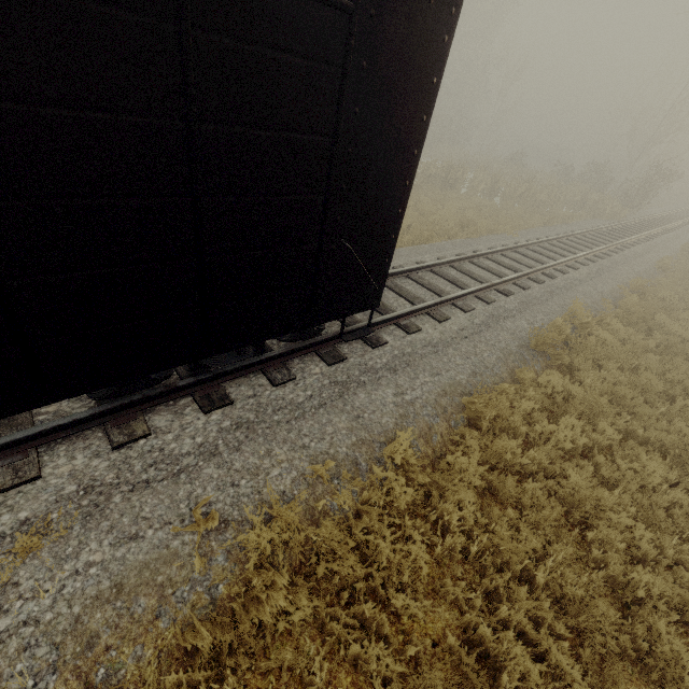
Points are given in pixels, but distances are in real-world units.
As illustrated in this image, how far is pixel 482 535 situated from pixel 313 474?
2083mm

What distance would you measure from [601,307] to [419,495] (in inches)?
392

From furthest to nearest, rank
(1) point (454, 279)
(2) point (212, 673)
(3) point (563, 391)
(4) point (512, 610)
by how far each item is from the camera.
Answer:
(1) point (454, 279) → (3) point (563, 391) → (4) point (512, 610) → (2) point (212, 673)

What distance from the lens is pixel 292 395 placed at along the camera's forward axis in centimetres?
511

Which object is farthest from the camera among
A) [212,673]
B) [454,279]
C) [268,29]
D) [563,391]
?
[454,279]

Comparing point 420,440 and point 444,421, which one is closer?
point 420,440

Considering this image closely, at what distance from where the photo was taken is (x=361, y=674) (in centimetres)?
328

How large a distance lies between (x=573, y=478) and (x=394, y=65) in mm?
5777

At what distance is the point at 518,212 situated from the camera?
63.2 ft

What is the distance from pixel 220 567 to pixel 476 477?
325 centimetres

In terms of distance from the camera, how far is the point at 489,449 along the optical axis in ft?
17.4

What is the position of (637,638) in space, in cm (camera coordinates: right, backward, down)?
(318, -373, 319)

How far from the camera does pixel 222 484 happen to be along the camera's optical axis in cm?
396

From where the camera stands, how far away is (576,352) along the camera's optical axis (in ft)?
27.8

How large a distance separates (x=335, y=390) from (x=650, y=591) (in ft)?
15.0

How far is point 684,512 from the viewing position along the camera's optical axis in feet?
16.4

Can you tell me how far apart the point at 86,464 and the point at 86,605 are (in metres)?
1.34

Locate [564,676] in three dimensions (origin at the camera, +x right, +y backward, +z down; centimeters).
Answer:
(214, -336, 323)

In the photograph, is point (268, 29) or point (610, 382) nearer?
point (268, 29)

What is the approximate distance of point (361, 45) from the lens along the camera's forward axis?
2.91m

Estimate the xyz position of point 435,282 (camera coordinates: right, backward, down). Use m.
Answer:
(2.47, -9.35, -1.68)

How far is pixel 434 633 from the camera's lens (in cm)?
359
